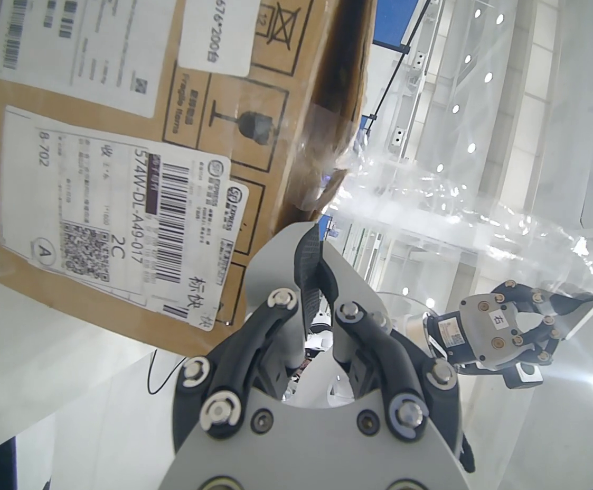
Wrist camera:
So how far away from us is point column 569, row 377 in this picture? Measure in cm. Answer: 287.0 centimetres.
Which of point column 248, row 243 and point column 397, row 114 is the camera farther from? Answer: Point column 397, row 114.
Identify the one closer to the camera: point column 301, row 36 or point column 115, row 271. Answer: Point column 301, row 36.
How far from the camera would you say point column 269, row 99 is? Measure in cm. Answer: 9.9 centimetres.
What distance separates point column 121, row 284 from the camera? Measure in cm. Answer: 12.8 centimetres.
